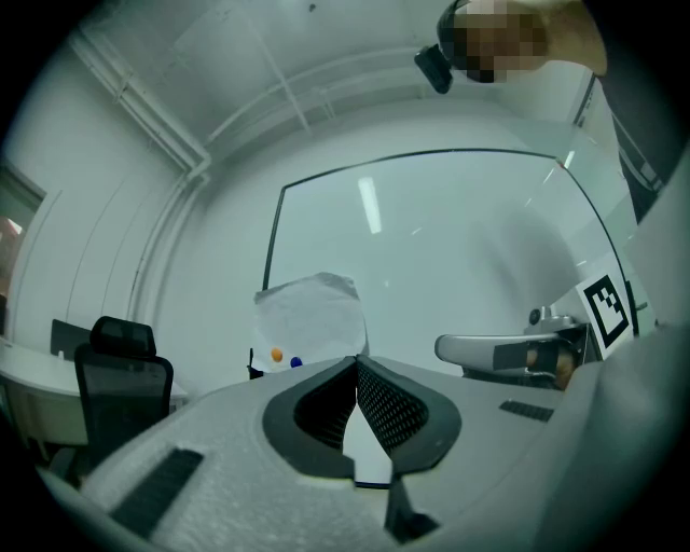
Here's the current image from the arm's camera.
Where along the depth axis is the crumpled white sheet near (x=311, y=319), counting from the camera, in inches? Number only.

13.3

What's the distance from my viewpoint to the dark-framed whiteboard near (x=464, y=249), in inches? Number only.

12.1

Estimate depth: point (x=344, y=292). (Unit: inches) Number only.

12.6

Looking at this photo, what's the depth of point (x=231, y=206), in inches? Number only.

51.3

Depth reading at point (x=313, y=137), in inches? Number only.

53.5

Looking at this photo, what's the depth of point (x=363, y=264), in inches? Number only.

14.2

